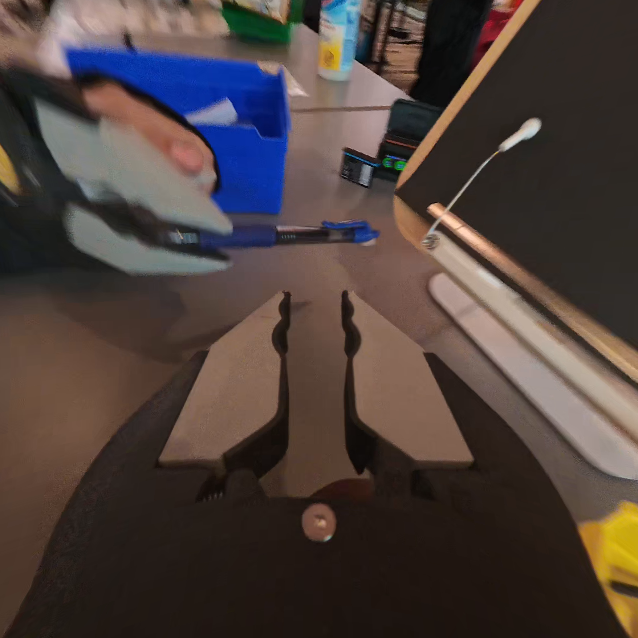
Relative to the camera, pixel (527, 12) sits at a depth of 20 centimeters.
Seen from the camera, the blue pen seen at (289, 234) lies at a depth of 15 centimeters.
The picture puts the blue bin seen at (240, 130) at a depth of 28 centimeters.
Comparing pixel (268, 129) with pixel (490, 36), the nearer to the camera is pixel (268, 129).
